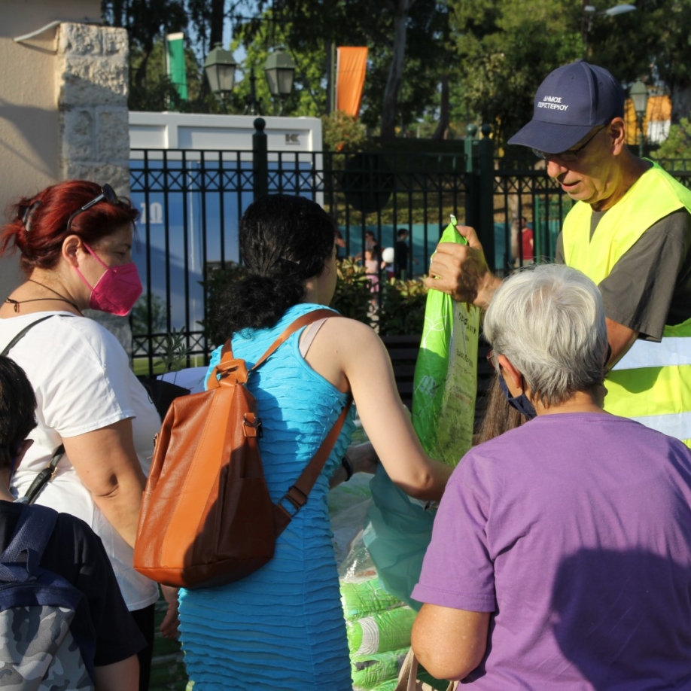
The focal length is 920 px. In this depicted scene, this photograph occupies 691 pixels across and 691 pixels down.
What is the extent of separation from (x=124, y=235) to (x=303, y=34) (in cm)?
3371

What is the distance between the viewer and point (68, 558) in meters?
1.65

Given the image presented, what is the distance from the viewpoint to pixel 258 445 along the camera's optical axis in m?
2.05

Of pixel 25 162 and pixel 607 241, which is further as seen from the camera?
pixel 25 162

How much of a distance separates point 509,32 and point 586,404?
92.7 feet

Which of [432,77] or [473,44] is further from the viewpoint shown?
[432,77]

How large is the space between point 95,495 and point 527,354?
45.4 inches

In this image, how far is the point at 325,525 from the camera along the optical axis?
2146 millimetres

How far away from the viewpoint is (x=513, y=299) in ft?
5.83

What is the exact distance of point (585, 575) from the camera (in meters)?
1.57

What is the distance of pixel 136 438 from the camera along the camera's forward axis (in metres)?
2.43

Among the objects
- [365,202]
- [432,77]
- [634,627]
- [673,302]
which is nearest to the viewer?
[634,627]

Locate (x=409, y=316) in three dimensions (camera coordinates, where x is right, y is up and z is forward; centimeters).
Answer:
(49, 22, 705)

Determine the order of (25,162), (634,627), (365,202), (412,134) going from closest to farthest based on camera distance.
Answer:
(634,627) → (25,162) → (365,202) → (412,134)

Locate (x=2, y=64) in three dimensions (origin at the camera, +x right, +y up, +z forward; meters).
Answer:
(-1.91, 1.56, 5.13)

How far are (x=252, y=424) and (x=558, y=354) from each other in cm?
68

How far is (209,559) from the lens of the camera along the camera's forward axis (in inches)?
76.5

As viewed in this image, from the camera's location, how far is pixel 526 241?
14.0m

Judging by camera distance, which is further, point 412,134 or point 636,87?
point 412,134

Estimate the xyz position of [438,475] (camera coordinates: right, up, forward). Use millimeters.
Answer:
(217, -303, 2154)

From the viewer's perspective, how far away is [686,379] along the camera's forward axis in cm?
251

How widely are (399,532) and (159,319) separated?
33.5 feet

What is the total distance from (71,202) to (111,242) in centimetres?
15
